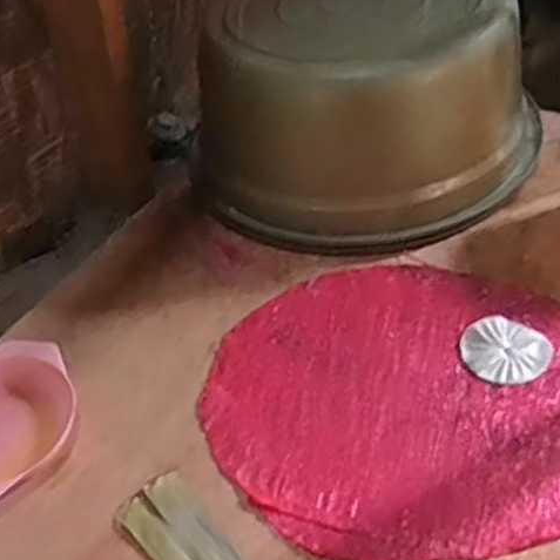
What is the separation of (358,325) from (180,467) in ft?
0.731

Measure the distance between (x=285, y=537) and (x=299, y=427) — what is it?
10.6 centimetres

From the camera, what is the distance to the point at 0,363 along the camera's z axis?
76.0 cm

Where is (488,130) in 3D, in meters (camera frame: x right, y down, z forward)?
(0.225, -0.160, 0.899)

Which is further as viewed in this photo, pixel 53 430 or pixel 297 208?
pixel 297 208

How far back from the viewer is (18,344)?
30.57 inches

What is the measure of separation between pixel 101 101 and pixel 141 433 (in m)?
0.465

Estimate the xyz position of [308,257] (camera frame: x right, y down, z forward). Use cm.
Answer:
(2.9, -2.3, 87.4)

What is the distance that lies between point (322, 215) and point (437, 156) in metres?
0.136

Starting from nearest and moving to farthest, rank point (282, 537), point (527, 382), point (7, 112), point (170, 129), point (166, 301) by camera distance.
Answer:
point (282, 537) < point (527, 382) < point (166, 301) < point (7, 112) < point (170, 129)

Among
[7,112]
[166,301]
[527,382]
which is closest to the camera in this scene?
[527,382]

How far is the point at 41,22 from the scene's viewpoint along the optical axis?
96.2 cm

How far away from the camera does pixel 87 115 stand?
3.384 feet

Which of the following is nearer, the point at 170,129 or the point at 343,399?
the point at 343,399

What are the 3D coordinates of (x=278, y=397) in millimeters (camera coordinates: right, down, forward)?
(-2, 107, 732)

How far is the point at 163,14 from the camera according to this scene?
114.3 centimetres

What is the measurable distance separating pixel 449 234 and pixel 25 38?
544 mm

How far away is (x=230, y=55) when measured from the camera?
2.703ft

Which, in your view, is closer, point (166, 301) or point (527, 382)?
point (527, 382)

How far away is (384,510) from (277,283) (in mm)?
292

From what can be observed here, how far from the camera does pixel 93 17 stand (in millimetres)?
923

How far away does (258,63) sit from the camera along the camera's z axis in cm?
80.3

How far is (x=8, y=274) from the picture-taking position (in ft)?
3.241
